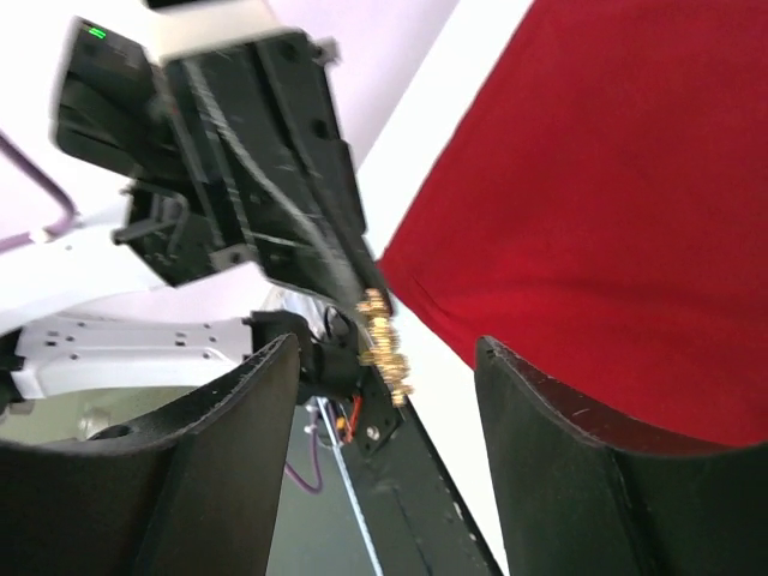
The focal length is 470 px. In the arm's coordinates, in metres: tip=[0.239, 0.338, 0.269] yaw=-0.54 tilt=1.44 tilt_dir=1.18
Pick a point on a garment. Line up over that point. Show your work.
Garment: pixel (585, 227)
Where the gripper would land: (687, 436)
Error right in the picture ~ -0.029 m
Error up in the picture ~ 0.171 m
Picture right, in the arm's axes = (cos(yaw), sin(yaw)) = (cos(-0.54), sin(-0.54)) = (0.858, -0.514)
Picture up, in the arm's axes = (-sin(yaw), cos(yaw)) = (0.514, 0.858)
Move = error right * picture right + error up * picture up = -0.029 * (0.858, -0.514) + 0.171 * (0.514, 0.858) = (0.063, 0.162) m
Goal = tip + move = (0.239, 0.338) + (0.063, 0.162) = (0.302, 0.500) m
Distance to move = sqrt(0.063**2 + 0.162**2) = 0.174 m
Lined up before the move (within 0.02 m)? 0.174 >= 0.02, so no
